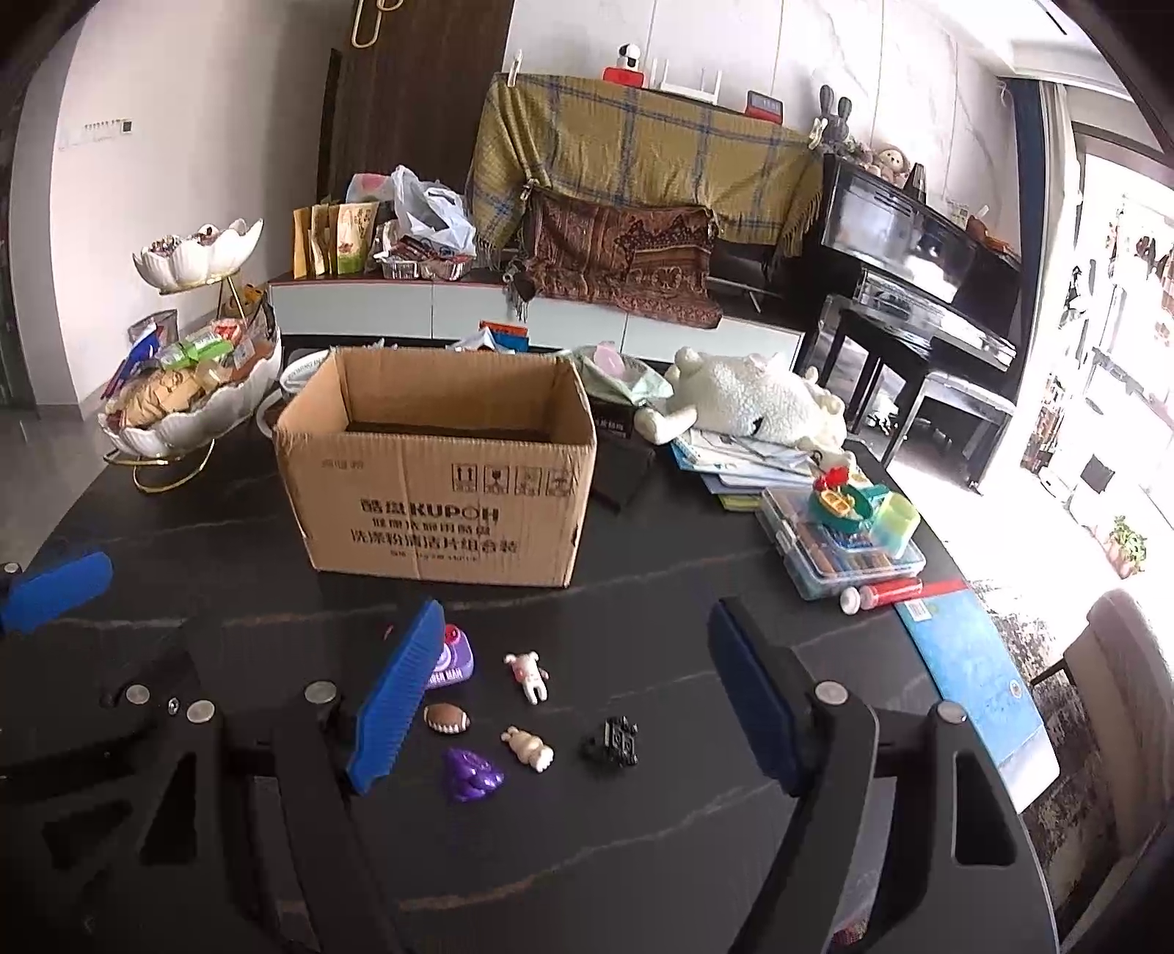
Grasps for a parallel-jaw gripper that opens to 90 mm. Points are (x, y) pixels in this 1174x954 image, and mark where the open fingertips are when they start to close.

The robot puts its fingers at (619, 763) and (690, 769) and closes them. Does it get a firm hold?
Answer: No

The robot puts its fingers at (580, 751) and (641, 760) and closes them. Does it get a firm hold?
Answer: Yes

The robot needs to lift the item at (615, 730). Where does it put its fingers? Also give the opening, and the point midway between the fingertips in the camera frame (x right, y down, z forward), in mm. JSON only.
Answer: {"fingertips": [[582, 729], [649, 766]], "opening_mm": 55, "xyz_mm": [28, 185, 267]}

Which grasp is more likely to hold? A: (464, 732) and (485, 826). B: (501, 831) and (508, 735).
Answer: A

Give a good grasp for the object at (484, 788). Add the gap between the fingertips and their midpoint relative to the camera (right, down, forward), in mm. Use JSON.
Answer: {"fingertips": [[431, 785], [519, 770]], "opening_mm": 59, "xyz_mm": [-64, 193, 237]}

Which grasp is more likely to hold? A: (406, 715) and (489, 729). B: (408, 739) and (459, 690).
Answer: A

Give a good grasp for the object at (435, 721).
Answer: [[402, 735], [492, 707]]

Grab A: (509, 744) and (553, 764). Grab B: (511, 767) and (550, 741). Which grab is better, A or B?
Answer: B

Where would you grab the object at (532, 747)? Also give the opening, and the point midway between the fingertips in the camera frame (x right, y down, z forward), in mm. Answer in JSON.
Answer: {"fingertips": [[510, 768], [542, 734]], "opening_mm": 35, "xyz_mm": [-32, 184, 262]}

